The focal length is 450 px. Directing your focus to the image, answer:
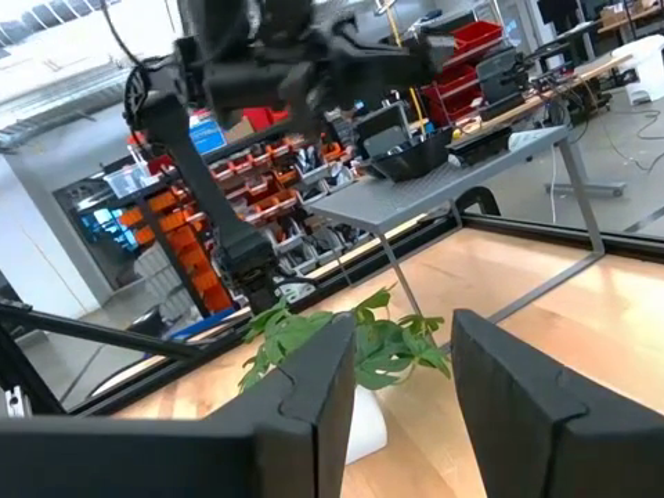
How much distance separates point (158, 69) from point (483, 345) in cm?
62.7

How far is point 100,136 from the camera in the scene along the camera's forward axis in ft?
14.343

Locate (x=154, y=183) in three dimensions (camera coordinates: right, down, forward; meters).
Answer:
(-0.991, -0.367, 2.554)

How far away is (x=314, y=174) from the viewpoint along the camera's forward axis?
7.512 feet

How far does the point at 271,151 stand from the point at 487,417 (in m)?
2.256

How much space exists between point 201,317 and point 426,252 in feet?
7.555

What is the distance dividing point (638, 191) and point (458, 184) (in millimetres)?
2697

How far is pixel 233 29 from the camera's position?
0.414 m

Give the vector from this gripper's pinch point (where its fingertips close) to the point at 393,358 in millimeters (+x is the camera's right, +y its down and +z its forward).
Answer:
(28, 59, 207)

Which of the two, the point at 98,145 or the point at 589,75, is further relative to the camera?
the point at 98,145

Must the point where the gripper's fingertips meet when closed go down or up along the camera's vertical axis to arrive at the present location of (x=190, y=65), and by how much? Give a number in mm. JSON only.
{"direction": "up", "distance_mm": 206}

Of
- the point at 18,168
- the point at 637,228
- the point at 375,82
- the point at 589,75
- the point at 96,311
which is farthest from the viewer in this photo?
the point at 96,311

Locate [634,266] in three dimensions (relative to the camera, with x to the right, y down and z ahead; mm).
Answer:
(307, 18, 435)

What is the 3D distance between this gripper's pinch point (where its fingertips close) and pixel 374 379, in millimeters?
207

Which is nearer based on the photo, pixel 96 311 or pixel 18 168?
pixel 18 168

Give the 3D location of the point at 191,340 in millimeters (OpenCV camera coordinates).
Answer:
(-238, 157, 774)

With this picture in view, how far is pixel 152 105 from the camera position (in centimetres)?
65.7

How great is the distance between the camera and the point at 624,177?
9.108 ft

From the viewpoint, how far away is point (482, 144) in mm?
459

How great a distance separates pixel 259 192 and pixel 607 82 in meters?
2.421

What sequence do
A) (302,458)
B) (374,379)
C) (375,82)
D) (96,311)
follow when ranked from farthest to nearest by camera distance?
1. (96,311)
2. (375,82)
3. (374,379)
4. (302,458)

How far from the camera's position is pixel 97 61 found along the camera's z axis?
3.932 metres

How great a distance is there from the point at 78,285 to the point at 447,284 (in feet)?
15.882

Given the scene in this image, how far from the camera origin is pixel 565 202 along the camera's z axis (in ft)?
8.908

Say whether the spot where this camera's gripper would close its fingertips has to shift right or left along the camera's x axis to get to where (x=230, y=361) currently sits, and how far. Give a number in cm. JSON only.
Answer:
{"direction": "left", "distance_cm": 16.8}

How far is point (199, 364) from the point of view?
0.719m

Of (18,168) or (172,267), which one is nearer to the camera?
(172,267)
